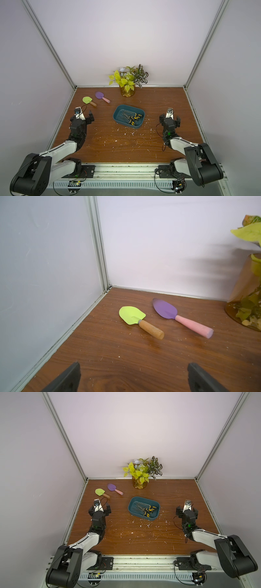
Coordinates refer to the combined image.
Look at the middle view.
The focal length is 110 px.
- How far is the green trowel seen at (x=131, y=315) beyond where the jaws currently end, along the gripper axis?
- 25.4 centimetres
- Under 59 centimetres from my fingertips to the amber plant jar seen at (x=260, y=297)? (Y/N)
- Y
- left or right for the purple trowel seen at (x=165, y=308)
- Right
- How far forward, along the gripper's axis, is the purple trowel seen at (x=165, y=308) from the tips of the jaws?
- 28.1 centimetres
